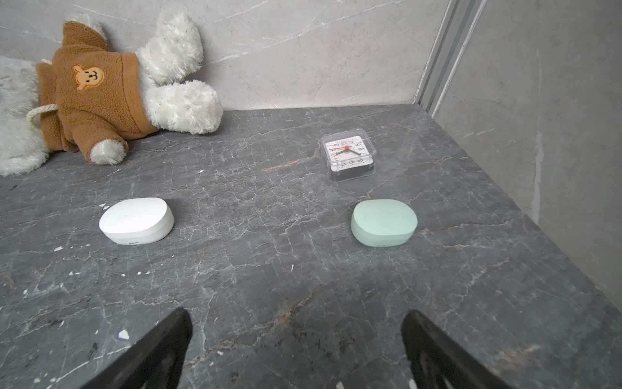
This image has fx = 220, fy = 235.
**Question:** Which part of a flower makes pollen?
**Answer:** The anther

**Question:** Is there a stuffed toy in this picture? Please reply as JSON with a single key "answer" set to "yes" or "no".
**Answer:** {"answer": "yes"}

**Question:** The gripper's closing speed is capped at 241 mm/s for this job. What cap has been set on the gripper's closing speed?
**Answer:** The gripper's closing speed is capped at 241 mm/s.

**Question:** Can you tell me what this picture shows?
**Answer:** A white plush toy in a brown outfit lies at the back of a dark, veined surface, with a white rounded case, a pale green rounded case and a small clear box in front of it, and two dark gripper fingers at the bottom edge.

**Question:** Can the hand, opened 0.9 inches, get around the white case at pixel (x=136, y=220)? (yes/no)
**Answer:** No.

